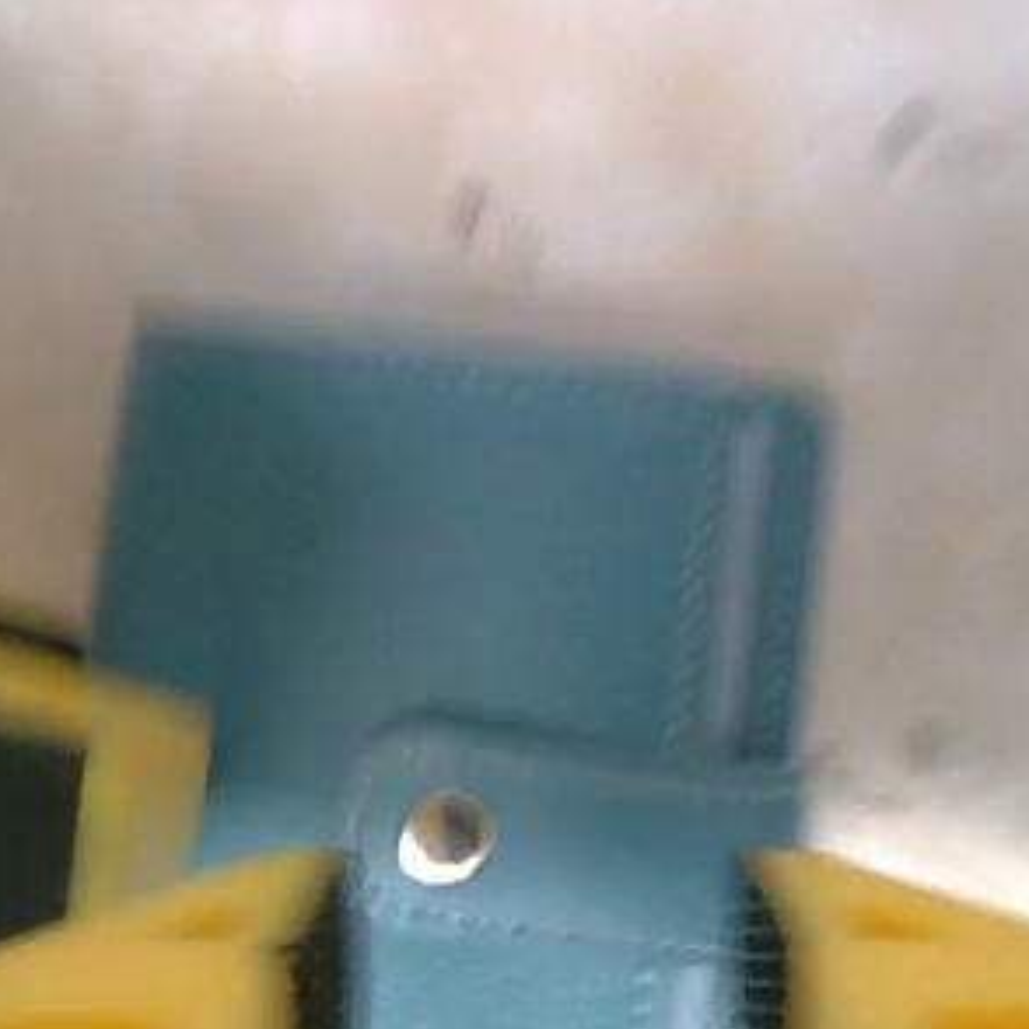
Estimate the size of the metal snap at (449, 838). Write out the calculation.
Actual span ≈ 1.0 cm
Edge pixels: (400, 838), (495, 838)
Span in the image = 495 - 400 = 95 px
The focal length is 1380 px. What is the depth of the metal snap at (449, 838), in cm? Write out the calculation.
Distance from the camera = focal length * actual span / span in the image = 1380 * 1.0 / 95 = 14.5 cm
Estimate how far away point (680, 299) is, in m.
0.165
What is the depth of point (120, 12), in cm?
17.3
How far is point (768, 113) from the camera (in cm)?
16.5
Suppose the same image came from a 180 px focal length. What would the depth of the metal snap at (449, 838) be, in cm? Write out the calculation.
Distance from the camera = focal length * actual span / span in the image = 180 * 1.0 / 95 = 1.9 cm
